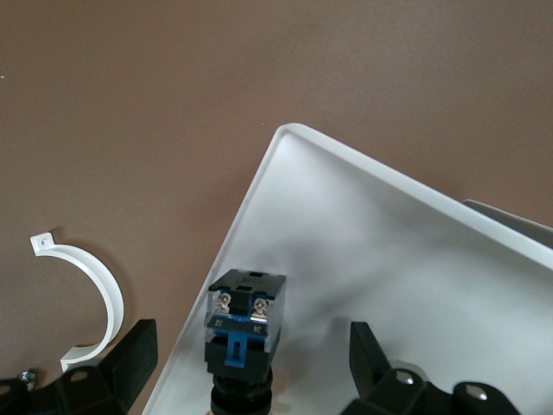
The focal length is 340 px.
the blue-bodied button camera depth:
0.141 metres
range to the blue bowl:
not in this picture
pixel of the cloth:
not in this picture
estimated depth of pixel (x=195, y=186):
0.390 metres
